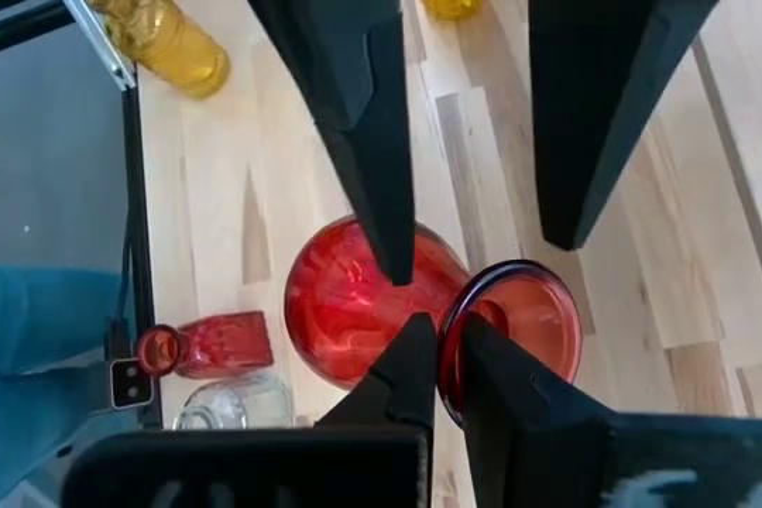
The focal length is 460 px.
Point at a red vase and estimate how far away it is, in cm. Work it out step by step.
Pixel: (218, 346)
Edges: (138, 358), (267, 340)
Size in the image = sqrt((267 - 138)^2 + (358 - 340)^2) = 130 px
Physical size: about 10.9 cm
Distance = focal length * physical size / size in the image = 460 * 10.9 / 130 = 38.6 cm
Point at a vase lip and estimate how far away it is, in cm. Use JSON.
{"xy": [510, 268], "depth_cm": 10.4}
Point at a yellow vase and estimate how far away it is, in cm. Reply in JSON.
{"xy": [155, 34], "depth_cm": 39.1}
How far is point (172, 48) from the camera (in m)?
0.407
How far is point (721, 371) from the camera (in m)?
0.333
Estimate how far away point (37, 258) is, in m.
1.571
